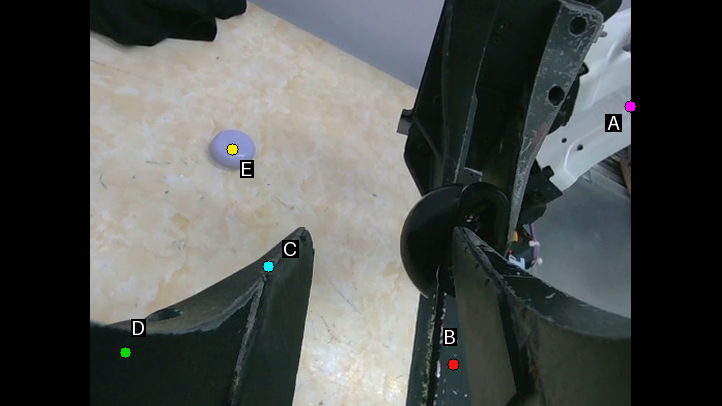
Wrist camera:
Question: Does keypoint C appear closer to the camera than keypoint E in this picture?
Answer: Yes

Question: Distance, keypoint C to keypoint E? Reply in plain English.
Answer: Measured point to point, keypoint C and keypoint E are 39.2 cm apart.

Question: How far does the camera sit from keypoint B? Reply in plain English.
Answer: The camera is separated from keypoint B by 45.1 cm.

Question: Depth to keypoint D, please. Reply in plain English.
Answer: In this image, the depth of keypoint D is roughly 4.8 cm.

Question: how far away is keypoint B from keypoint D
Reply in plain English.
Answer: The real-world distance between keypoint D and keypoint B is approximately 45.3 cm.

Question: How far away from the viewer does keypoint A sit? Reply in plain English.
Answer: Along the camera's viewing axis, keypoint A is 39.3 cm out.

